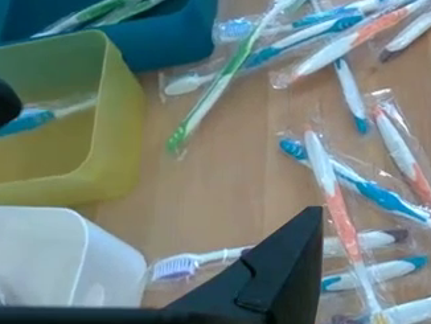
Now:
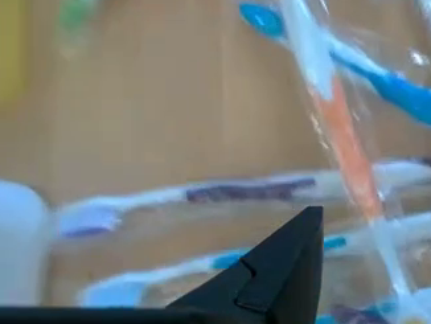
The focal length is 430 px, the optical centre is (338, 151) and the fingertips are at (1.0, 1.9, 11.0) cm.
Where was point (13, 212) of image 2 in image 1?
[130, 261]
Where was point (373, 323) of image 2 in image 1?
out of view
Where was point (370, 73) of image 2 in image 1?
[356, 181]
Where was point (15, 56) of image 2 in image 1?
[134, 164]
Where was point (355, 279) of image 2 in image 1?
[348, 303]
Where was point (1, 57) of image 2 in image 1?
[129, 164]
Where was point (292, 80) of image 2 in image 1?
[310, 184]
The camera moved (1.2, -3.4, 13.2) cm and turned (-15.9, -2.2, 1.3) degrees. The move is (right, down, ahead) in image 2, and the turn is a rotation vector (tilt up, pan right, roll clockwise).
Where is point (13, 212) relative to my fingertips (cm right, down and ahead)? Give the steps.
Same point in image 1: (130, 261)
Lens distortion: small
Without the rotation = (130, 261) rotated by (15.9, 2.2, -1.3) degrees = (157, 143)
Shift in x = 157 - 13 = 144 px
Pixels from centre = 157 - 338 = -181 px
Depth = (focal length * move right - pixels from centre * move ahead) / shift = (430 * 1.2 - (-181) * 13.2) / 144 = (516 - (-2389.2)) / 144 = 2905.2 / 144 = 20.2 cm
Right of the camera: about -15.5 cm
Down from the camera: about 2.9 cm
From the fingertips = (right, down, depth) - fingertips = (-15.5, 2.9, 20.2) - (1.0, 1.9, 11.0) = (-16.5, 1.0, 9.2) cm
Between the fingers? no
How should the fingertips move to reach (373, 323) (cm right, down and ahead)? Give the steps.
Same point in image 1: out of view, so can't triangulate
Depth by eye: about 16.6 cm
Right of the camera = (x - centre x) * depth / focal length = (373 - 338) * 16.6 / 430 = 1.4 cm
Down from the camera = (y - centre y) * depth / focal length = (323 - 151) * 16.6 / 430 = 6.6 cm
From the fingertips = (right, down, depth) - fingertips = (1.4, 6.6, 16.6) - (1.0, 1.9, 11.0) = (0.4, 4.7, 5.6) cm
Between the fingers? no
